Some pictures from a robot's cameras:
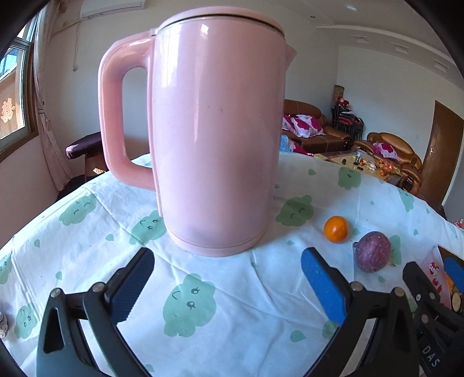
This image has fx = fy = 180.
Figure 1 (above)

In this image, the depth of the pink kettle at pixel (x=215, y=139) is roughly 13.1 centimeters.
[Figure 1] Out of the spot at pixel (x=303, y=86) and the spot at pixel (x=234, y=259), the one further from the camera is the spot at pixel (x=303, y=86).
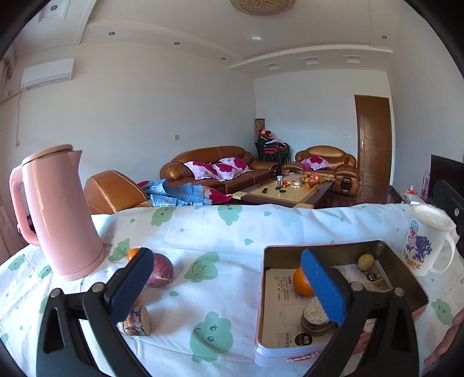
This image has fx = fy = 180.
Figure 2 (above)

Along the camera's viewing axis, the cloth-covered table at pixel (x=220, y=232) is 30.0 centimeters out.
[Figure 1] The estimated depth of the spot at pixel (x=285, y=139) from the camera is 135.1 centimeters.
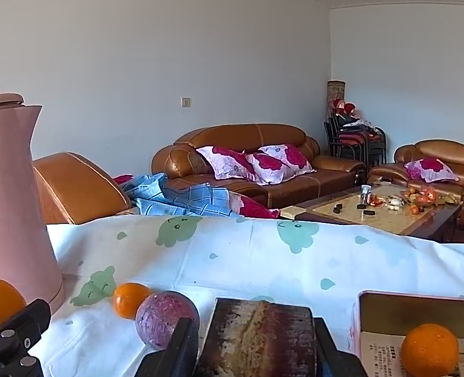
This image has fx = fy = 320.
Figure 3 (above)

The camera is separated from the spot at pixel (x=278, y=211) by 168.4 centimeters.
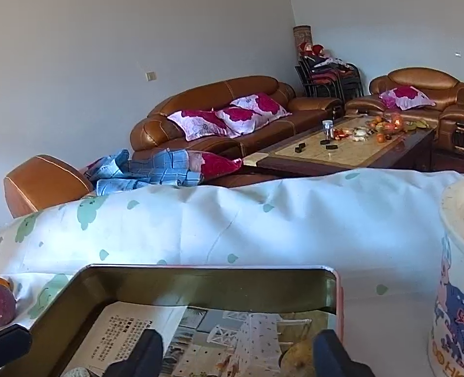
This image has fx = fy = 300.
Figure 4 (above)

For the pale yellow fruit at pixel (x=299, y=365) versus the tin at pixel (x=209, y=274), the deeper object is the tin.
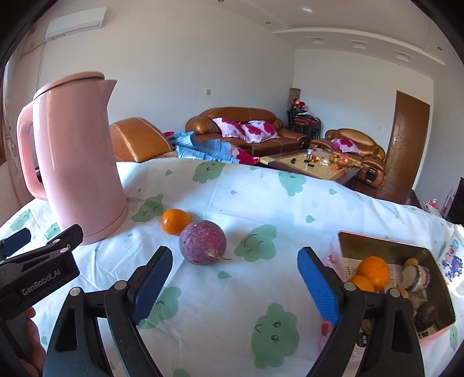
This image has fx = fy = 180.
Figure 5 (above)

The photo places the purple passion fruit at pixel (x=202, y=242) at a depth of 17.3 centimeters.
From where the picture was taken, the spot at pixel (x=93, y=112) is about 15.0 centimeters away.
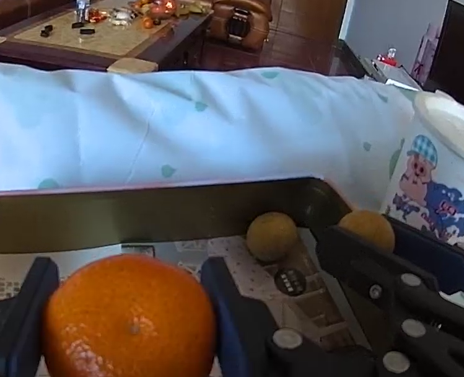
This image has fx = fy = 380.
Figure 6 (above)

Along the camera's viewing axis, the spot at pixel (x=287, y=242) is 20.6 centimeters out.
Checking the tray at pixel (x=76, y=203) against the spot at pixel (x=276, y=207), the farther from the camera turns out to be the spot at pixel (x=276, y=207).
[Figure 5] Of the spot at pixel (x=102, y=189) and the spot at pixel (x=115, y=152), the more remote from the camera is the spot at pixel (x=115, y=152).
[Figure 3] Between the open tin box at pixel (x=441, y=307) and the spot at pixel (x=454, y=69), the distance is 433.1 centimeters.
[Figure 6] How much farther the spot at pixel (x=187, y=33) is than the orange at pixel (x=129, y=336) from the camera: 162.6 centimeters.
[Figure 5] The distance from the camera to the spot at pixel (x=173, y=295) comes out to 15.4 centimeters.
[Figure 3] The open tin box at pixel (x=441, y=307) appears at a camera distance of 20.9 centimeters.
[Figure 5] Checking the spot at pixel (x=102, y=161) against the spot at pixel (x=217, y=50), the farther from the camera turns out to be the spot at pixel (x=217, y=50).
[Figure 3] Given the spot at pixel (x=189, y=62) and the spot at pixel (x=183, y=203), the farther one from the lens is the spot at pixel (x=189, y=62).
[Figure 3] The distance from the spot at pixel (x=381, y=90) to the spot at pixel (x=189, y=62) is 266.8 centimeters.
